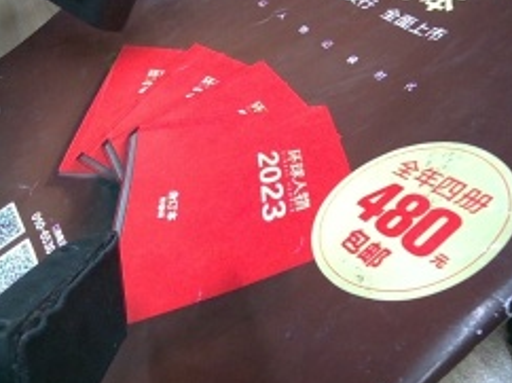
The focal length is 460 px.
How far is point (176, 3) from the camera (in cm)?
19.2
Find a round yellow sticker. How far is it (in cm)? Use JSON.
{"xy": [417, 219], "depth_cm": 9.0}
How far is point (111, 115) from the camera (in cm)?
16.6
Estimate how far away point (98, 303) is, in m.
0.08
